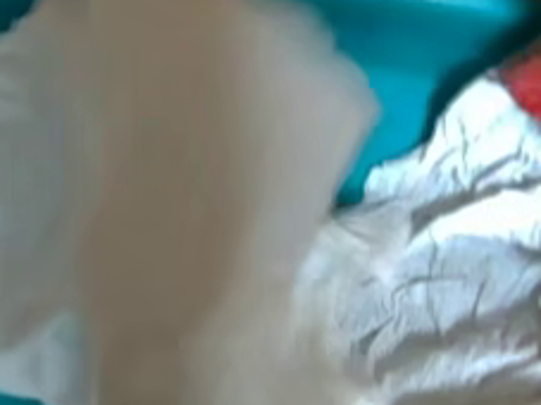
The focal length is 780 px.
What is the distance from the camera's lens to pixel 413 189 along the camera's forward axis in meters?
0.126

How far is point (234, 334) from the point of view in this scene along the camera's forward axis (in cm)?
8.3

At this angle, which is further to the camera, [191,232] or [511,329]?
[511,329]

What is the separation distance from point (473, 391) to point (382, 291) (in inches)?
0.74

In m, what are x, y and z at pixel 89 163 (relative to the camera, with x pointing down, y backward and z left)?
(-0.005, -0.090, 0.022)

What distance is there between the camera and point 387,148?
0.128m

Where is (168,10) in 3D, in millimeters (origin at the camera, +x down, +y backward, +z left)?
(-24, -94, 13)

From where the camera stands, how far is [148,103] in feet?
0.297

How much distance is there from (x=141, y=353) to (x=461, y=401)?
0.178 feet

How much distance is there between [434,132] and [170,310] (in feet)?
0.198

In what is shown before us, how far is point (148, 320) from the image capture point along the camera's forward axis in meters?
0.082

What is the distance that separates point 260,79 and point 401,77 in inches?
1.65

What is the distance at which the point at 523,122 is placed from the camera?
4.79 inches

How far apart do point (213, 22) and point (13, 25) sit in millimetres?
37

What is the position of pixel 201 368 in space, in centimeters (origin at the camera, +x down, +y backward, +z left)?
(1.7, -8.0, 0.7)

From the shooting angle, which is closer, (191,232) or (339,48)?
(191,232)

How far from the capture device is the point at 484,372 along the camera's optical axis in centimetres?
11.7

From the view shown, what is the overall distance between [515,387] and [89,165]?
6.8 cm

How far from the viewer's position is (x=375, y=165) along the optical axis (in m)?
0.127

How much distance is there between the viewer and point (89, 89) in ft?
0.302
